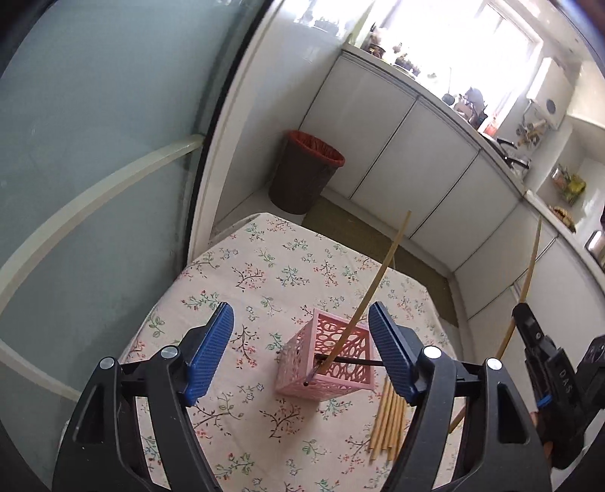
Q: Estimate depth: the spot seen at (264, 265). Use m. Round it.
A: 0.39 m
Q: What distance separates point (364, 187) from the camera? Use m. Round it.
A: 1.12 m
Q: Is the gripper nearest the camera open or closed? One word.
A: Open
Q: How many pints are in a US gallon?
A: Eight pints
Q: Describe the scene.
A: A table with a floral cloth stands in a kitchen, holding a pink openwork basket and some wooden sticks. Black gripper fingers with blue pads frame the view, and another black gripper is at the right. Behind are white cabinets, a brown bin and a bright window.
Q: closest to cam between point (381, 229) and the pink holder seen at (297, 365)?
A: the pink holder seen at (297, 365)
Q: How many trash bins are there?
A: Just one
Q: How much further from the lens than point (213, 309) is point (266, 91)? Use m. Round it.
A: 0.20 m
